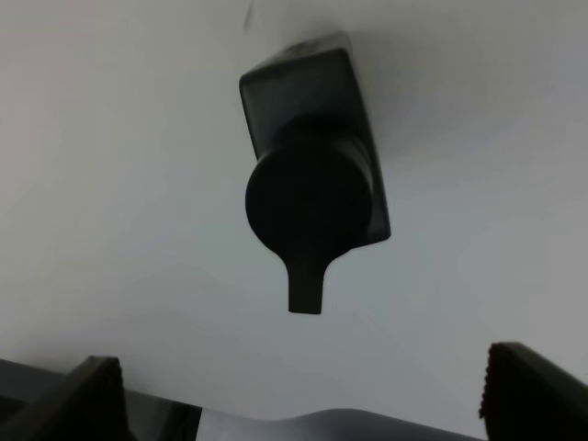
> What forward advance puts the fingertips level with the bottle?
24 mm
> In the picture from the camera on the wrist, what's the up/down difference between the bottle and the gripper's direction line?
32 mm up
